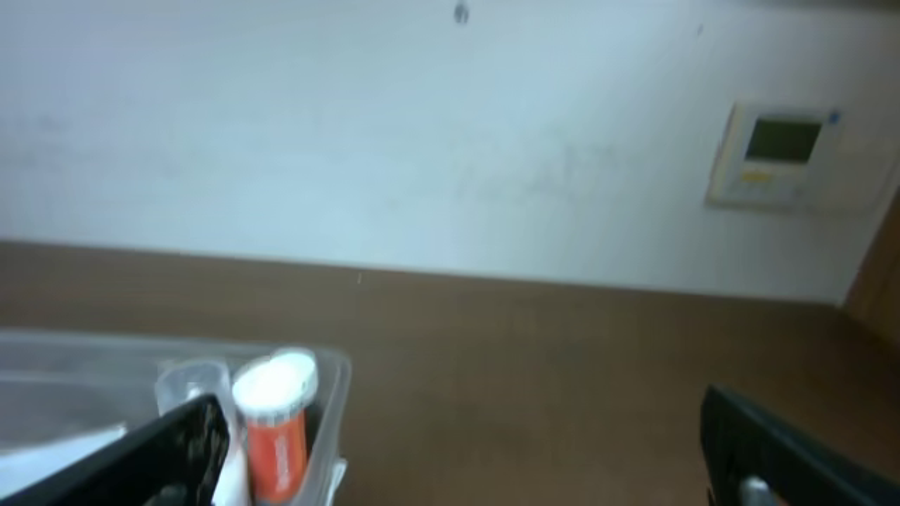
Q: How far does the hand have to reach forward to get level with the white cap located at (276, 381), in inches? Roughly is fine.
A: ~4 in
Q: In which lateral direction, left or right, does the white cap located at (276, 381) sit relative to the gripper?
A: left
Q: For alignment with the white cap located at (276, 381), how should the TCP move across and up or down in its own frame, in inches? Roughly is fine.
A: left by 3 in, down by 3 in
